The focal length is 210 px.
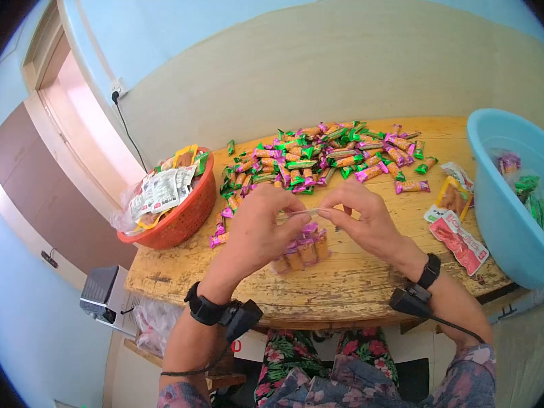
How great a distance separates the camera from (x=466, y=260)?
24.3 centimetres

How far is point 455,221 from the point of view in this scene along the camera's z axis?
30.3 centimetres

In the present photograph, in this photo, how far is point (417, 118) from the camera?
1.973 ft

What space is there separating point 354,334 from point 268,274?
34.7 centimetres

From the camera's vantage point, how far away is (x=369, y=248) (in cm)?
25.8

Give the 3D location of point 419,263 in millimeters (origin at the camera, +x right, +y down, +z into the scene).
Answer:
(212, 84, 237)

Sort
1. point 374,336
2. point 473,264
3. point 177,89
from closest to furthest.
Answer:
point 473,264 → point 374,336 → point 177,89

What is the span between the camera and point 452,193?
1.101 ft

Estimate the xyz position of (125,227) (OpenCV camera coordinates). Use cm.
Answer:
(-38.8, 5.8, 45.3)

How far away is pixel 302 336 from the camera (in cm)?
53.8

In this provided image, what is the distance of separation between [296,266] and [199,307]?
7.50 inches

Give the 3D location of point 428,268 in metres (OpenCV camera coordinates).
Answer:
(0.218, 0.089, 0.222)

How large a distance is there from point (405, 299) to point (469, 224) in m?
0.258

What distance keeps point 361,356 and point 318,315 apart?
0.939ft

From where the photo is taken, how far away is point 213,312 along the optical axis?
0.231 metres

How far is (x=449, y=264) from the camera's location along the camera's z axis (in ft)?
0.871

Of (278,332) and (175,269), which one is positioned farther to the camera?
(278,332)

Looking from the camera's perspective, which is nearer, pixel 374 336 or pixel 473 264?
pixel 473 264

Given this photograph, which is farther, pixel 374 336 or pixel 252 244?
pixel 374 336

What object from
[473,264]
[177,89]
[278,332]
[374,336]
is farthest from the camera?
[177,89]

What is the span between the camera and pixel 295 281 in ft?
1.186

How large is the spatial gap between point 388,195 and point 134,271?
0.753 metres

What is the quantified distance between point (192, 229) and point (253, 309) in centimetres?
33.9
